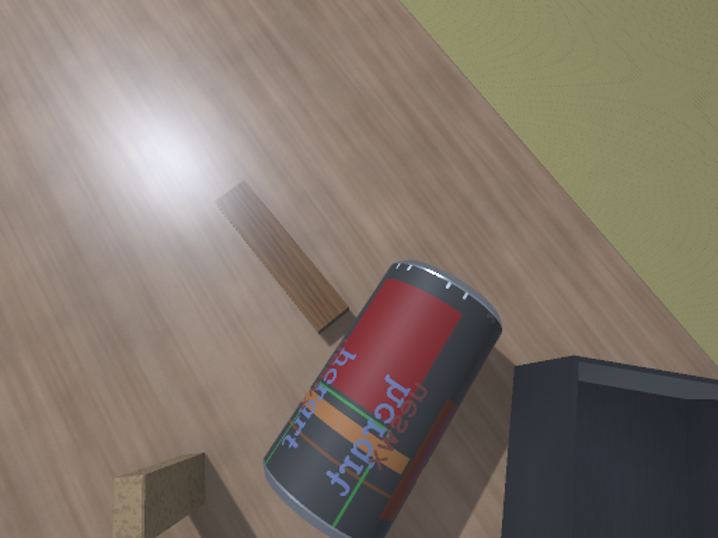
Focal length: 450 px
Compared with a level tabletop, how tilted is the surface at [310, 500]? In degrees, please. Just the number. 8
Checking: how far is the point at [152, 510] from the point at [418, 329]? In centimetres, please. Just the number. 13
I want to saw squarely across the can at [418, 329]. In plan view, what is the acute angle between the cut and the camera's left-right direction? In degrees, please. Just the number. 34
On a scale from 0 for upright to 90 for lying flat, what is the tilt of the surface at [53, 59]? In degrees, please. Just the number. 90
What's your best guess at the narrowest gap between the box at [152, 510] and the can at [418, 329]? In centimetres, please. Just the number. 4
